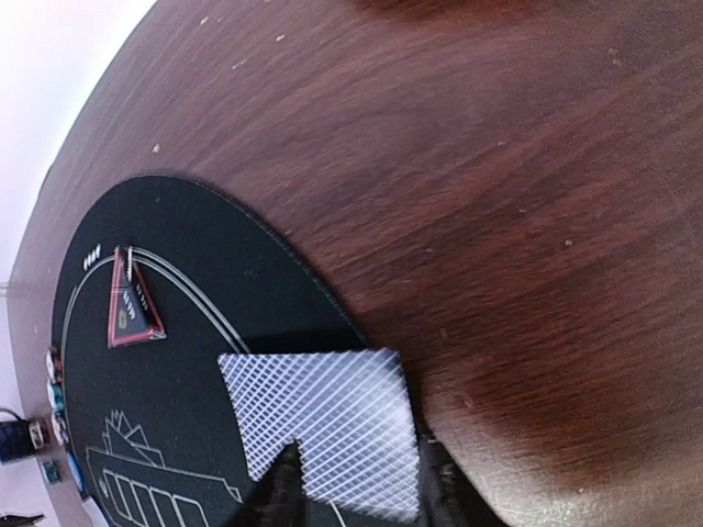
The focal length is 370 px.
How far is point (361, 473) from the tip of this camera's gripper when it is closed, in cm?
3.3

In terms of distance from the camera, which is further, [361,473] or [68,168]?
[68,168]

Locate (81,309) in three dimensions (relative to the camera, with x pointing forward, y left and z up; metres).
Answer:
(0.257, 0.236, -0.041)

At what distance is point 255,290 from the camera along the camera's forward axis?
0.147 metres

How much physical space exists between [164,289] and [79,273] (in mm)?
158

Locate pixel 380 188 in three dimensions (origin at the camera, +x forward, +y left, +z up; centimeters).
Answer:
(12.3, -0.8, 2.4)

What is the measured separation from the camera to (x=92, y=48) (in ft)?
0.869

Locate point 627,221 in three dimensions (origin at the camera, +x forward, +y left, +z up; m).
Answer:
(0.084, -0.075, 0.011)

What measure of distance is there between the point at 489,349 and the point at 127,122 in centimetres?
27.4

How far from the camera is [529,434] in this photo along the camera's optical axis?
0.095 meters

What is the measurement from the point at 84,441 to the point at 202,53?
14.64 inches

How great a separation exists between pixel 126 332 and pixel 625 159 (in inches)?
9.93

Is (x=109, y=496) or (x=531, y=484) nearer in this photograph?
(x=531, y=484)

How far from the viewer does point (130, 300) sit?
0.623ft

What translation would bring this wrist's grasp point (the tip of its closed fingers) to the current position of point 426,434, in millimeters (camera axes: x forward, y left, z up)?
(19, -21, -2)

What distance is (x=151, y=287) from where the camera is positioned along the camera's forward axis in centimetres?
19.0

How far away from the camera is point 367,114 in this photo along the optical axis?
0.126m

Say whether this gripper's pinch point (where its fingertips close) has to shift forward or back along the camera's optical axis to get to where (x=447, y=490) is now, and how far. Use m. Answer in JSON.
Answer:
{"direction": "back", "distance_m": 0.026}

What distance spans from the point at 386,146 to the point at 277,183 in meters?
0.049

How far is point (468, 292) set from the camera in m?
0.107

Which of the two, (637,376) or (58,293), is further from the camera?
(58,293)

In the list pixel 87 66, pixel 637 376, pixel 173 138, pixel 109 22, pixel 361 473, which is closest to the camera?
pixel 637 376

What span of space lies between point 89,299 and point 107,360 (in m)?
0.056

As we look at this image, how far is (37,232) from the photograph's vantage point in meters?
0.377

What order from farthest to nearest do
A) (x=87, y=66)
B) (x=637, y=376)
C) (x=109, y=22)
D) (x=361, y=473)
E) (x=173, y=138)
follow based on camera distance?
1. (x=87, y=66)
2. (x=109, y=22)
3. (x=173, y=138)
4. (x=361, y=473)
5. (x=637, y=376)

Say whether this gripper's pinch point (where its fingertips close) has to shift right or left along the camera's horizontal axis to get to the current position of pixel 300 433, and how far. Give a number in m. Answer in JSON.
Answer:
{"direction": "left", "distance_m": 0.023}

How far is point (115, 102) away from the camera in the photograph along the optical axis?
0.805 feet
